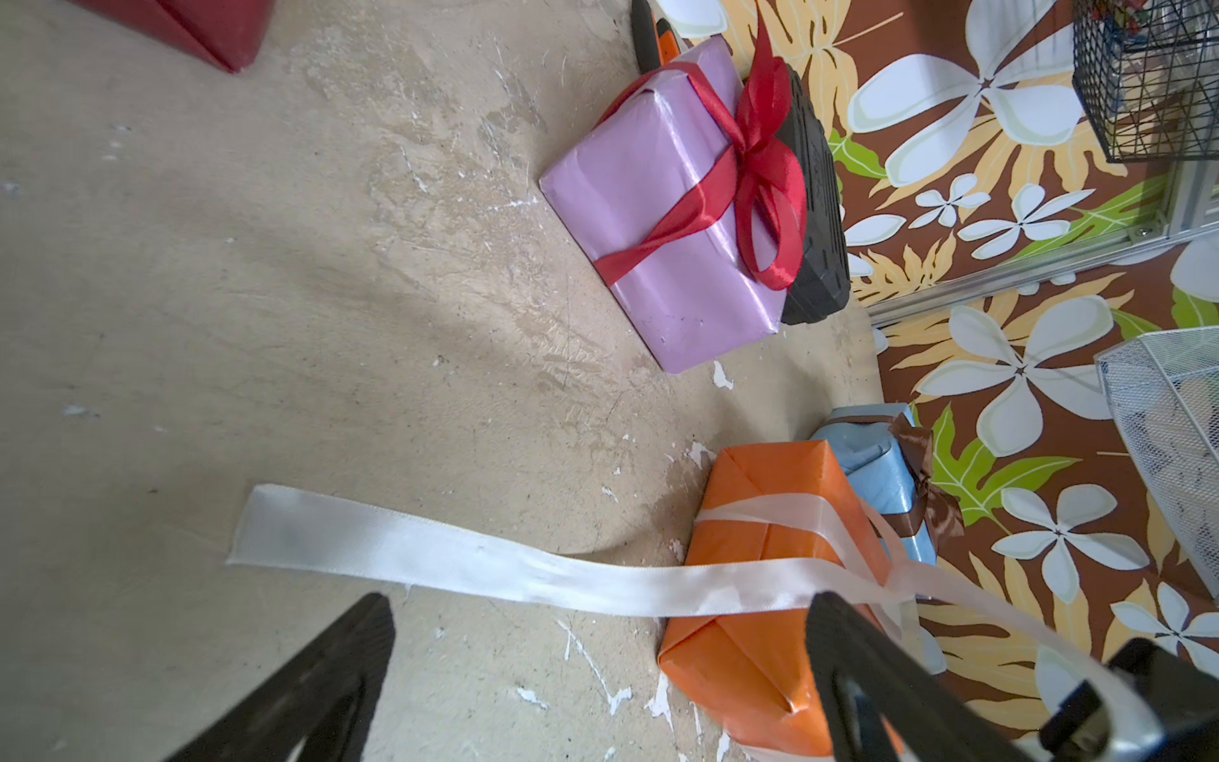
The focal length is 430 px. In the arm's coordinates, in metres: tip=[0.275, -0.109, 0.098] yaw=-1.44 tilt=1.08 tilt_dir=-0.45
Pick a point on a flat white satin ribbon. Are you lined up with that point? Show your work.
Flat white satin ribbon: at (461, 561)
Going straight down, the gripper lands at: (431, 594)
Gap right in the picture ≈ 0.010 m
Gap up in the picture ≈ 0.010 m
Picture right, in the arm's axes = (cos(yaw), sin(yaw)) = (cos(-1.44), sin(-1.44)) = (0.130, -0.991)
Picture up, in the arm's axes = (-sin(yaw), cos(yaw)) = (0.991, 0.130)
Move = gap right * picture right + gap up * picture up = 0.010 * (0.130, -0.991) + 0.010 * (0.991, 0.130) = (0.011, -0.009) m
New position = tip + move = (0.275, -0.109) + (0.011, -0.009) = (0.286, -0.118) m
Length of the move = sqrt(0.011^2 + (-0.009)^2) = 0.014 m
Lined up (within 0.02 m)? 0.014 < 0.02, so yes
